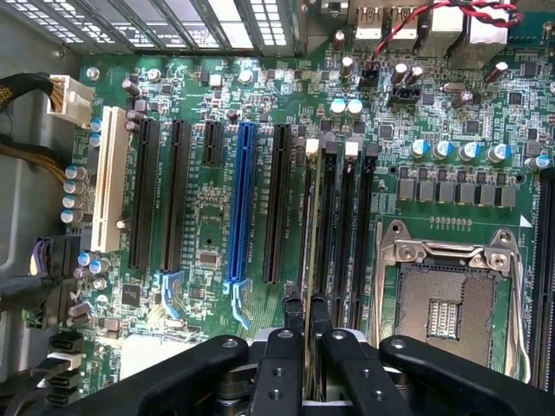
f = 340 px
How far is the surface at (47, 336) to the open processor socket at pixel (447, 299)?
The actual distance between the surface at (47, 336) and the open processor socket at pixel (447, 299) is close to 238 mm.
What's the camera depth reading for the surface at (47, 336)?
Looking through the camera, the surface at (47, 336) is about 210 mm away.
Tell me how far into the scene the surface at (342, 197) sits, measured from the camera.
The surface at (342, 197) lies at roughly 190 mm from the camera.
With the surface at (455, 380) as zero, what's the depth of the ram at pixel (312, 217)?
Along the optical axis, the ram at pixel (312, 217) is offset behind the surface at (455, 380) by 109 mm.
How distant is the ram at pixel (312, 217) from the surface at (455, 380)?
The straight-line distance between the surface at (455, 380) and the ram at pixel (312, 217) is 118 mm.
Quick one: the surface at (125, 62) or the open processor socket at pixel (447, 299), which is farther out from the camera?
Looking at the open processor socket at pixel (447, 299) and the surface at (125, 62), the one further back is the surface at (125, 62).
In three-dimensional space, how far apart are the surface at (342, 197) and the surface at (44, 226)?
The actual distance between the surface at (342, 197) and the surface at (44, 226) is close to 180 mm.
